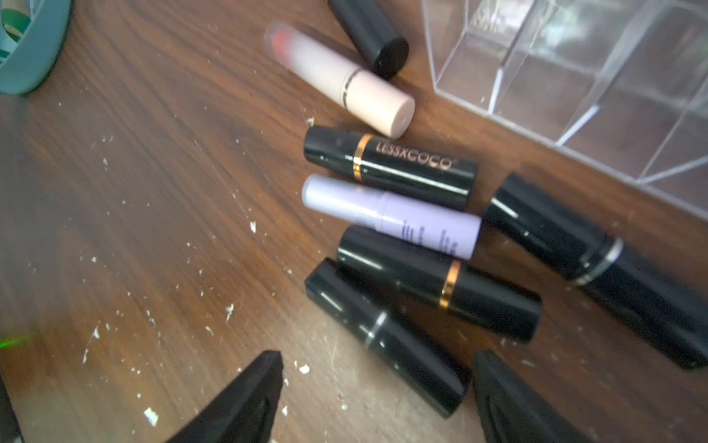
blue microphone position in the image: Blue microphone not visible.
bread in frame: No.
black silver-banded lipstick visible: Yes.
